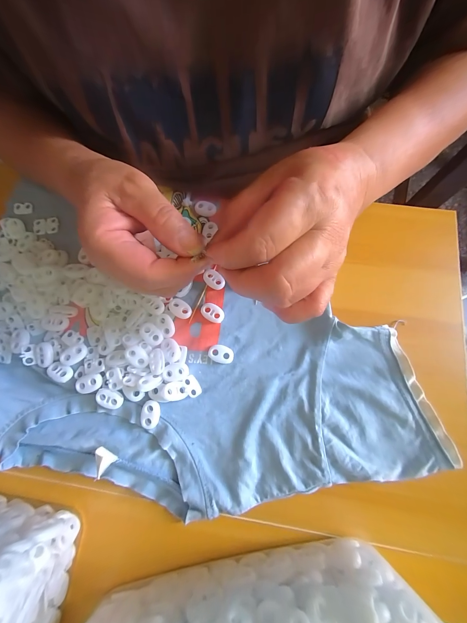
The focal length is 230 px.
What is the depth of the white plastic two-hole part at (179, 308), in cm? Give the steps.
Edge pixels: (170, 299), (189, 317)
Real size ~ 2.4 cm
Size in pixels = sqrt((189 - 170)**2 + (317 - 299)**2) = 26 px
Depth = focal length * real size / size in pixels = 230 * 2.4 / 26 = 21.2 cm
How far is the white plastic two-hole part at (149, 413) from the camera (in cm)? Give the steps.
Edge pixels: (153, 400), (147, 429)
Real size ~ 2.5 cm
Size in pixels = sqrt((153 - 147)**2 + (429 - 400)**2) = 30 px
Depth = focal length * real size / size in pixels = 230 * 2.5 / 30 = 19.2 cm
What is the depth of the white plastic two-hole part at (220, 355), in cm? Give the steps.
Edge pixels: (208, 354), (233, 354)
Real size ~ 2.3 cm
Size in pixels = 233 - 208 = 25 px
Depth = focal length * real size / size in pixels = 230 * 2.3 / 25 = 21.2 cm
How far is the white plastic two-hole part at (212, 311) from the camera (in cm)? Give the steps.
Edge pixels: (202, 305), (223, 319)
Real size ~ 2.3 cm
Size in pixels = sqrt((223 - 202)**2 + (319 - 305)**2) = 25 px
Depth = focal length * real size / size in pixels = 230 * 2.3 / 25 = 21.2 cm
